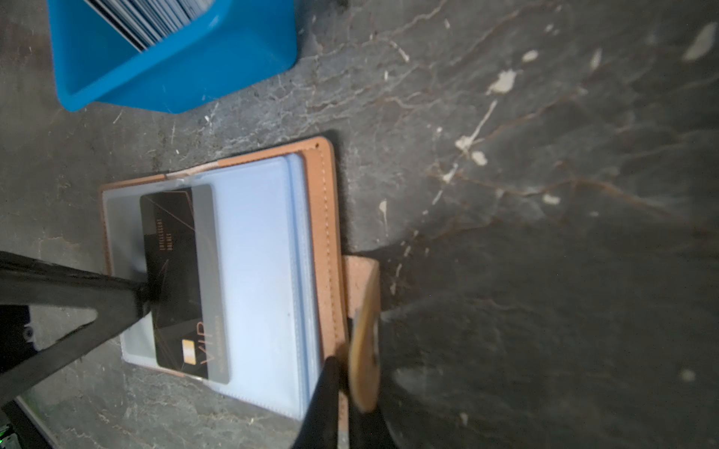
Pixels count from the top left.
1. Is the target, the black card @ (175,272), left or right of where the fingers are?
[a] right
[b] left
[b]
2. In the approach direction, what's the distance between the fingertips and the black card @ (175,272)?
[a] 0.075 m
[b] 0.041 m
[b]
